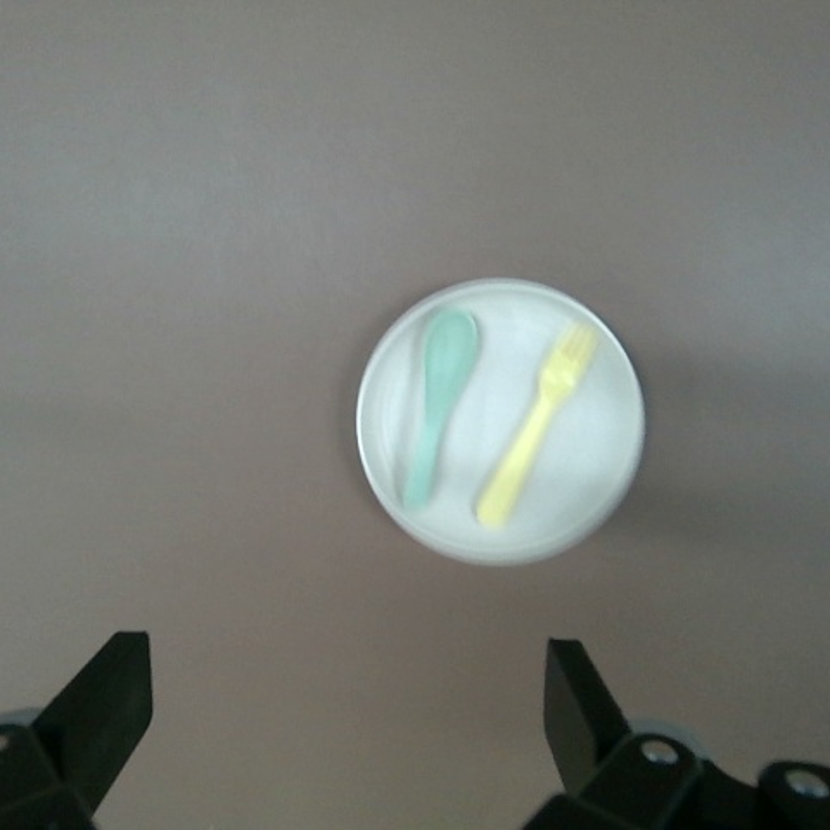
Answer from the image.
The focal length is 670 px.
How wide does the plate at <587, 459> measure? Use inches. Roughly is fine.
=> roughly 8 in
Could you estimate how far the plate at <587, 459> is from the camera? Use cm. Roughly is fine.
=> That's 49 cm.
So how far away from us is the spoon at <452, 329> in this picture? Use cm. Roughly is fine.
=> Estimated at 47 cm.
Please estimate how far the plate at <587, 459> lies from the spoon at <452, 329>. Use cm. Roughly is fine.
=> Somewhere around 14 cm.
